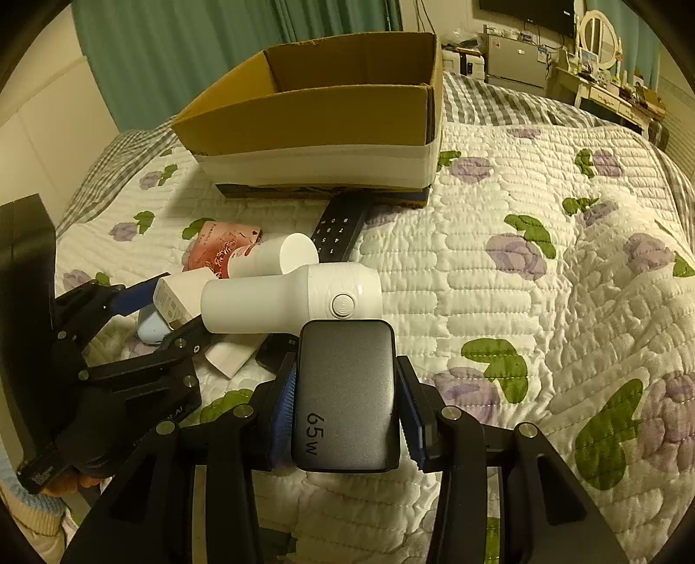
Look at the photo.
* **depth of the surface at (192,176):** 28 centimeters
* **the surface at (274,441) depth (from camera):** 7 centimeters
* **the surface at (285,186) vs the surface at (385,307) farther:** The surface at (285,186)
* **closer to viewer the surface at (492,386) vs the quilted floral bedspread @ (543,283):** The surface at (492,386)
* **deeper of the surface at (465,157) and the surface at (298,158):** The surface at (465,157)
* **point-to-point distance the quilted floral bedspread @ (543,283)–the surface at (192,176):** 38 centimeters
